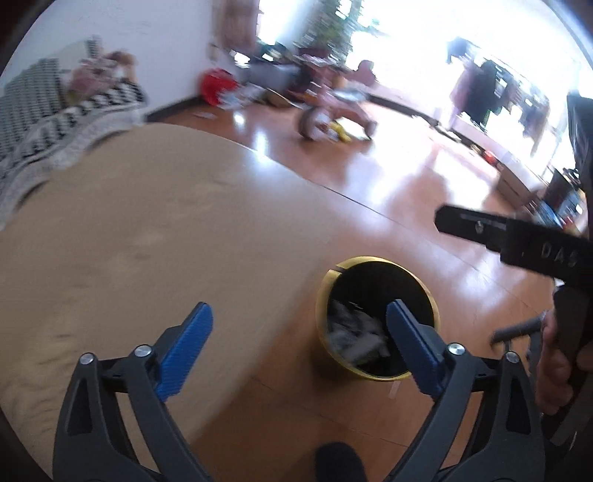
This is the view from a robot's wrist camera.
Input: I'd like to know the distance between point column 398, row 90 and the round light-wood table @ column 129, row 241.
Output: ~318.3 cm
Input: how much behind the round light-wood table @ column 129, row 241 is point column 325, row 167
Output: ~95.7 cm
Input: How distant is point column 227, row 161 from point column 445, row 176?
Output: ~162.4 cm
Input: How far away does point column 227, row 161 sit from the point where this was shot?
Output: ~28.2 cm
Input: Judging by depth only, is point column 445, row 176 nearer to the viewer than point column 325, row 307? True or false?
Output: False
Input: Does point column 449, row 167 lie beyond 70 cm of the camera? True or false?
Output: True
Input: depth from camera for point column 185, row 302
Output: ~15.3 cm
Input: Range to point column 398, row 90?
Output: ~224.6 cm
